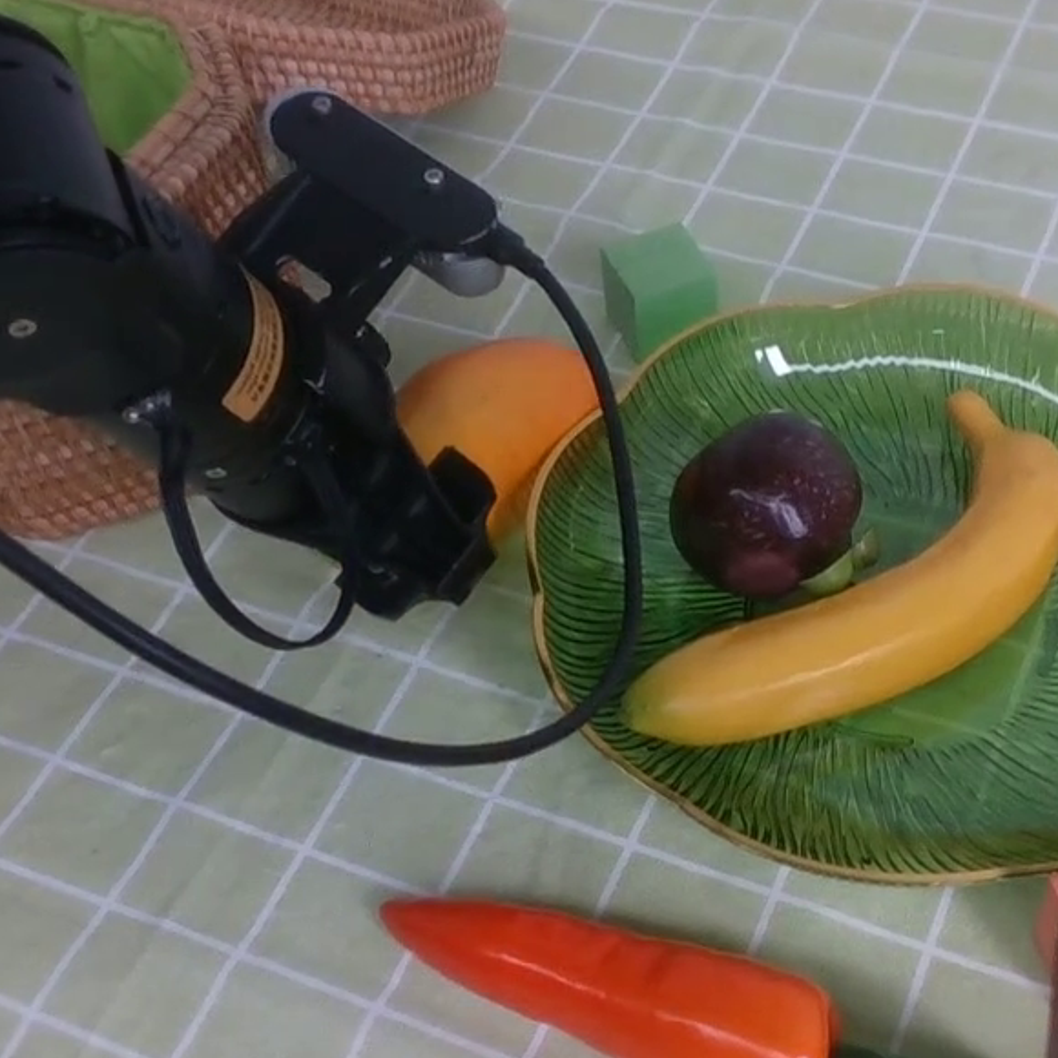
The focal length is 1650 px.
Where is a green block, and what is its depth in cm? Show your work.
Location: (661, 281)
Opposite edges: (610, 312), (703, 252)
Size in pixels = √((703 − 610)² + (312 − 252)²) = 111 px
Actual size ≈ 4.3 cm
Distance from the camera = focal length × actual size ÷ size in pixels = 1650 × 4.3 ÷ 111 = 63.9 cm
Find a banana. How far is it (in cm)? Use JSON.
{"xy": [807, 664], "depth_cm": 49.9}
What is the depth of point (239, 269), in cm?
43.2
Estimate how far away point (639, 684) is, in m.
0.516
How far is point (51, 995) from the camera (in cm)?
50.1
